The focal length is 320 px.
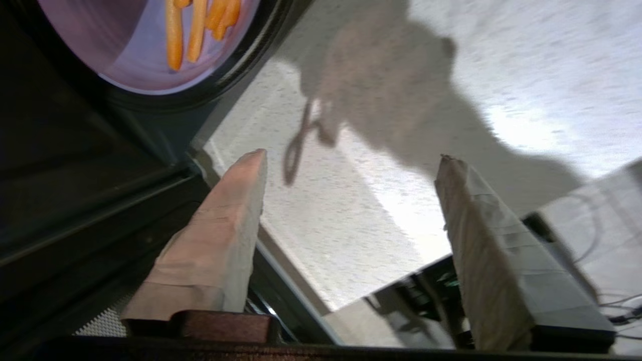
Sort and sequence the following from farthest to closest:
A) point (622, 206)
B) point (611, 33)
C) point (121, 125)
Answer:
point (622, 206), point (121, 125), point (611, 33)

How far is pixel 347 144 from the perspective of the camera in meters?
0.295

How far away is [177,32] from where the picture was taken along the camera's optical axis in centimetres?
22.5

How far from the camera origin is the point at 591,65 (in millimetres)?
221

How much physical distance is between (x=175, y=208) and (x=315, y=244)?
141 mm

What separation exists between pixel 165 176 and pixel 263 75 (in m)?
0.131

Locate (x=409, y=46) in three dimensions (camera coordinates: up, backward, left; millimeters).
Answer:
(105, -252, -67)

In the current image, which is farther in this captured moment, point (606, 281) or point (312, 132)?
point (606, 281)

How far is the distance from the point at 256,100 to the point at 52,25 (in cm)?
16.1

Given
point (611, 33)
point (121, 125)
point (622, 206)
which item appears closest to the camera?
point (611, 33)

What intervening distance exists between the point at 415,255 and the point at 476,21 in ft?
0.666

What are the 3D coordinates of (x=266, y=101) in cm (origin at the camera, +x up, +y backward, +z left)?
(7.6, -30.9, 5.4)

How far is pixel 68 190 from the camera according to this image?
23.1 centimetres

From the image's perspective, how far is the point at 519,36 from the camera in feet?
0.749

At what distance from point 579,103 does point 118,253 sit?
0.355 metres

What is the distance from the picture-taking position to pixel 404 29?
249mm

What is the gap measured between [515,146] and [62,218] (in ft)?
1.104

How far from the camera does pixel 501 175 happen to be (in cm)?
26.2

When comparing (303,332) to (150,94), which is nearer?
(150,94)

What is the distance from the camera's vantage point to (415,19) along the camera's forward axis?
0.803ft

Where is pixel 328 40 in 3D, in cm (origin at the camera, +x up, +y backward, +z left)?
(11.8, -27.1, -0.4)

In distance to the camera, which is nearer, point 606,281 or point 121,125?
point 121,125

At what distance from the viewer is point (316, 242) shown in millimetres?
337
